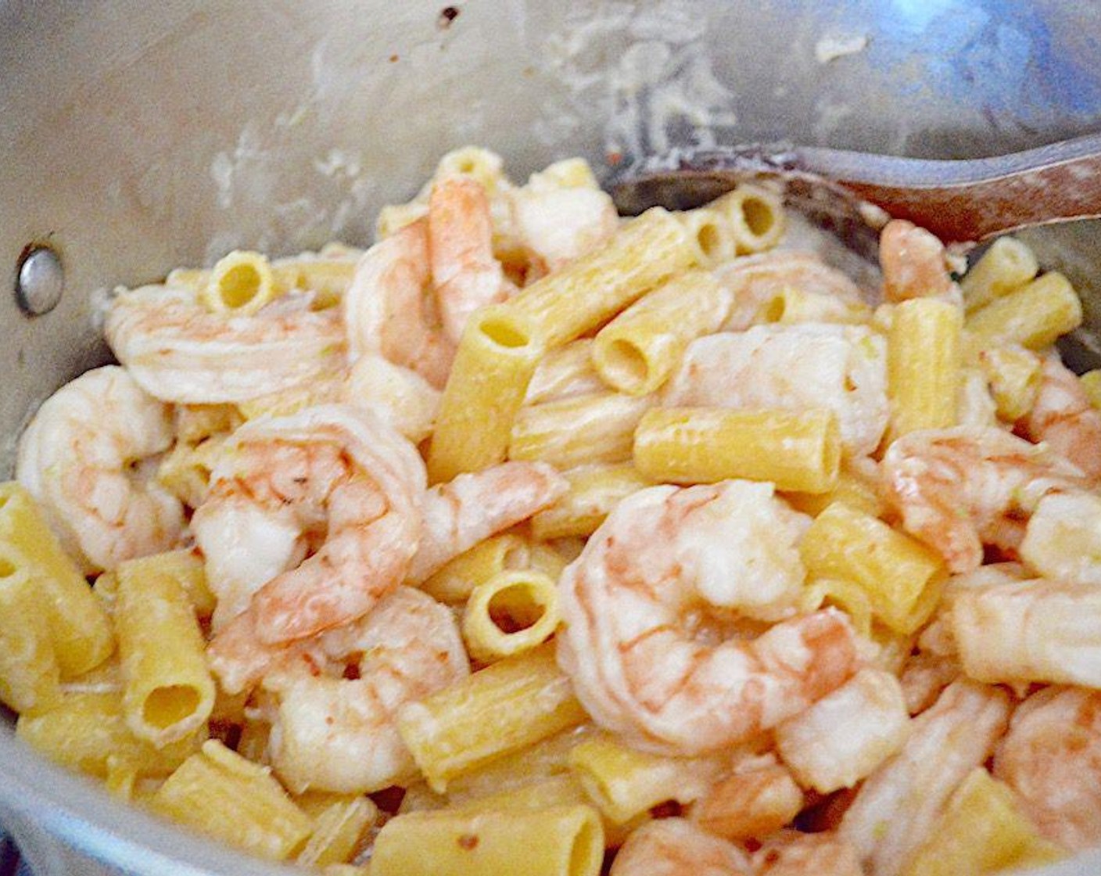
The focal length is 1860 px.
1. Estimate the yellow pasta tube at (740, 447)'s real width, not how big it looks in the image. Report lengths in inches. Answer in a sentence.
For the yellow pasta tube at (740, 447), the width is 0.5 inches.
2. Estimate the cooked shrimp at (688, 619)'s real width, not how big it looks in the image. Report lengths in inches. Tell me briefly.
For the cooked shrimp at (688, 619), the width is 1.9 inches.
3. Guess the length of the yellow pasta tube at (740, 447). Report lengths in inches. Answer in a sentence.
The true length of the yellow pasta tube at (740, 447), not its pixel size, is 1.5 inches.
